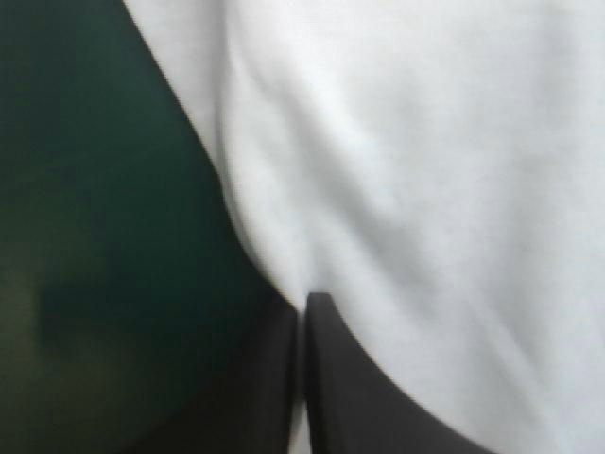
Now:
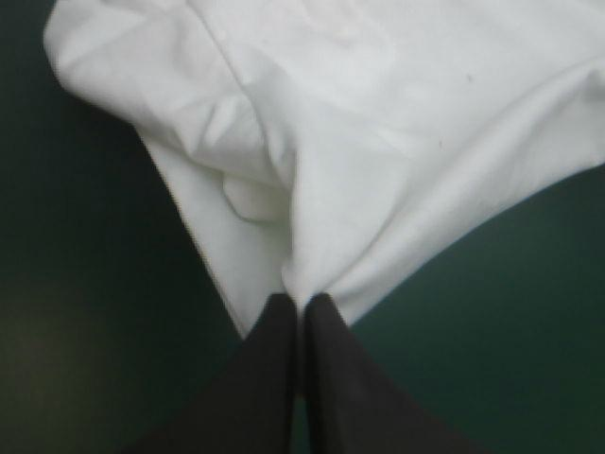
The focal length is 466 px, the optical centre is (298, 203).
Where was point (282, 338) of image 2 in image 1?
on the gripper
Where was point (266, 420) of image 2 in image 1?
on the gripper
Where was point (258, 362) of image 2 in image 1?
on the gripper
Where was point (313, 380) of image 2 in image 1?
on the gripper
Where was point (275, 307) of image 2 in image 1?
on the gripper
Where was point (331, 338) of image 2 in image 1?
on the gripper
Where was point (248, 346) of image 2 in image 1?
on the gripper
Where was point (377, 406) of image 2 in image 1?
on the gripper
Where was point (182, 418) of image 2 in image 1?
on the gripper
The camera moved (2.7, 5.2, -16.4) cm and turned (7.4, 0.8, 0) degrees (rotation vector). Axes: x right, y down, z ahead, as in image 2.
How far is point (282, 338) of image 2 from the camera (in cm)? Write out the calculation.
Same point in image 1: it moves with the camera, so can't triangulate
Depth by eye ≈ 9.2 cm
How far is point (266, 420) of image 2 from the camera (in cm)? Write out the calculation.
Same point in image 1: it moves with the camera, so can't triangulate
Depth by eye ≈ 6.6 cm
